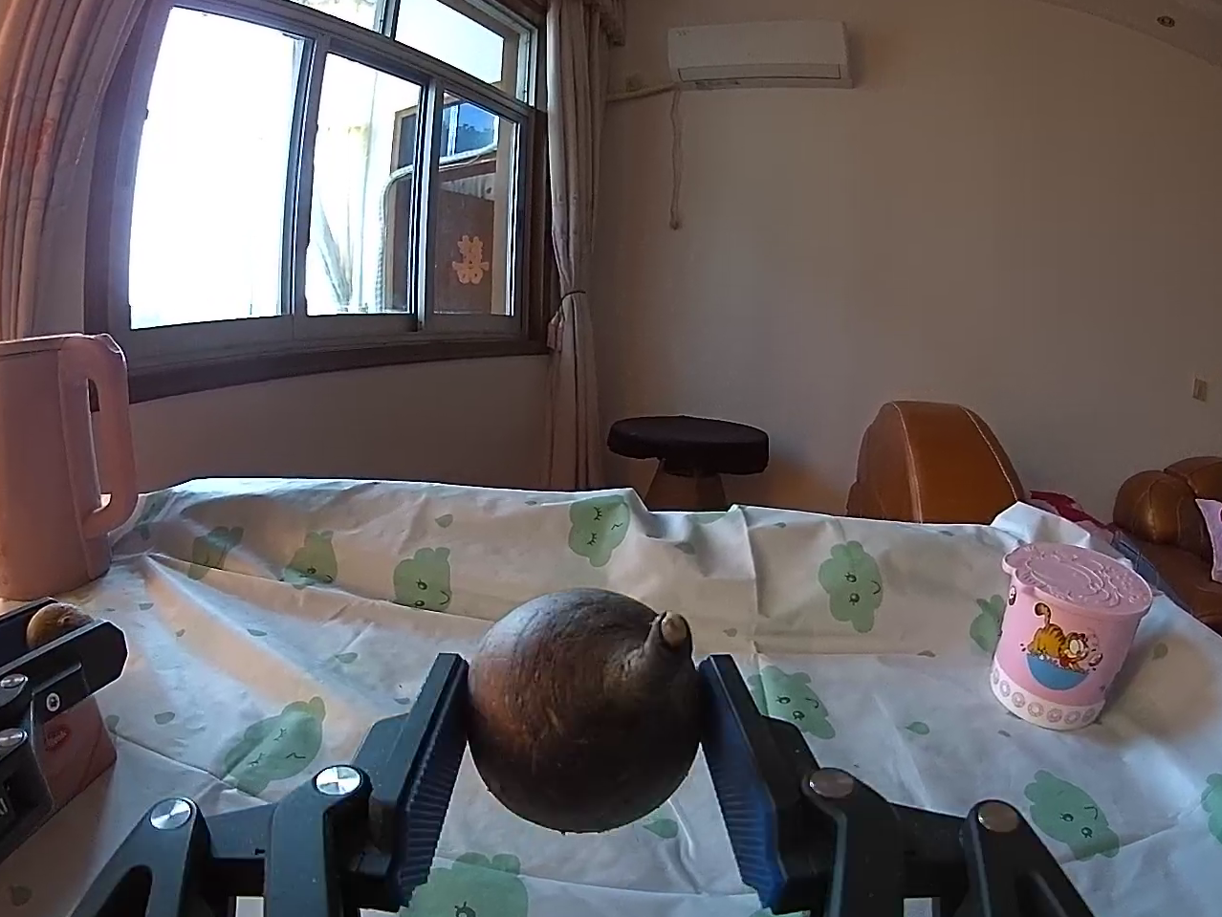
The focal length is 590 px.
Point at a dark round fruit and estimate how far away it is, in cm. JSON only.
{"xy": [585, 683], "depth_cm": 9.6}
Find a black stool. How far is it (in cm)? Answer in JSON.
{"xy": [697, 449], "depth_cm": 195.6}
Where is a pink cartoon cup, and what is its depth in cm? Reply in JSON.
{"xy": [1075, 609], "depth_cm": 22.0}
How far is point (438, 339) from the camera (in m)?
1.80
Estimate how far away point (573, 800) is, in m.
0.09
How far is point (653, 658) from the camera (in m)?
0.10
